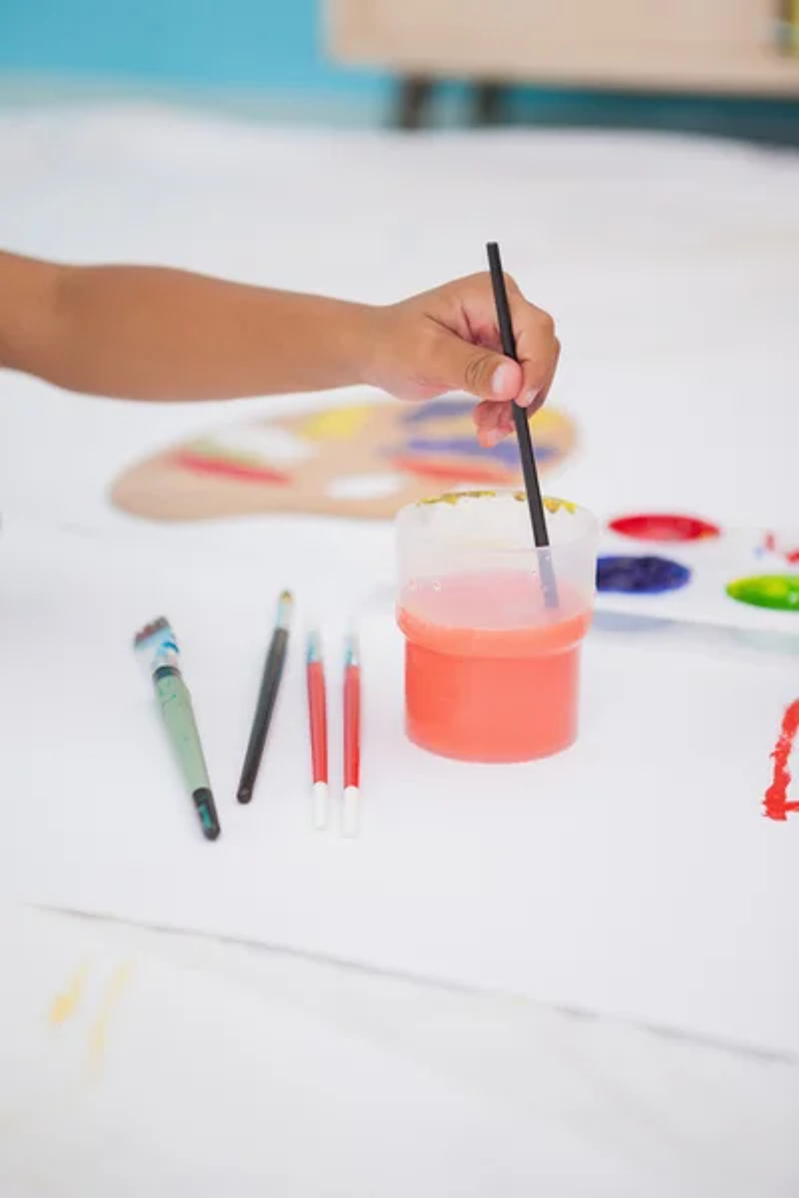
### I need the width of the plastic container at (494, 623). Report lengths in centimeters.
Around 7.3 centimeters.

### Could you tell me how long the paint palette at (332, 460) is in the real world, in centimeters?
Around 25.6 centimeters.

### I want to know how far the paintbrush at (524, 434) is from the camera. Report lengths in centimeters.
Around 86.9 centimeters.

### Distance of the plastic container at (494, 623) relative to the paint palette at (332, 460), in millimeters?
Around 408 millimeters.

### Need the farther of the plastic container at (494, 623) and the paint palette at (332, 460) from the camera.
The paint palette.

